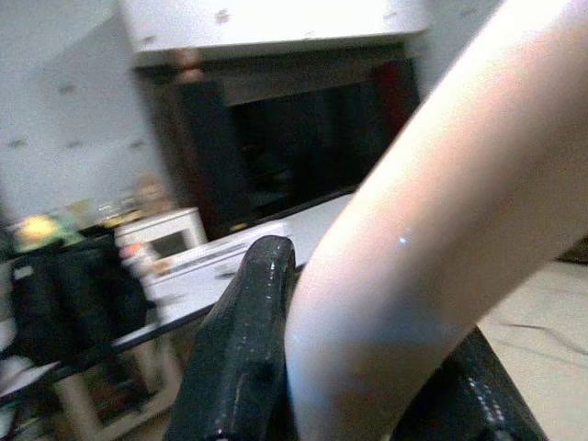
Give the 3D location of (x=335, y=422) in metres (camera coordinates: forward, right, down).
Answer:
(0.062, 0.007, 0.034)

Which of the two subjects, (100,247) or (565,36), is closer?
(565,36)

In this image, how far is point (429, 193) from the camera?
0.06 metres

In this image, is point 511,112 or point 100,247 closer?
point 511,112

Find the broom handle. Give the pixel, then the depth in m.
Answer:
[412,258], 0.064 m

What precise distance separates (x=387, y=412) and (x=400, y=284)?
0.072ft

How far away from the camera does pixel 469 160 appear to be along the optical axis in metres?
0.06

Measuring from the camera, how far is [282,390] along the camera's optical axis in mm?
59

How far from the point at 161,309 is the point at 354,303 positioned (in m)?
1.04

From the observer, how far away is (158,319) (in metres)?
0.89

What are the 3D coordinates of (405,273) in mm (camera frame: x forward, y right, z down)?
(64, 19, 10)

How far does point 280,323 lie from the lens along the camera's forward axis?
0.217ft

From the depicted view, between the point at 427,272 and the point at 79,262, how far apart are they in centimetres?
86.4

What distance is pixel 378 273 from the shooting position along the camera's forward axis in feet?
0.22

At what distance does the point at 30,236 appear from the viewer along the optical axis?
2.683 feet

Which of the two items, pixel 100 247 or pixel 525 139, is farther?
pixel 100 247

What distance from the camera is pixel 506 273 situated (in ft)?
0.21
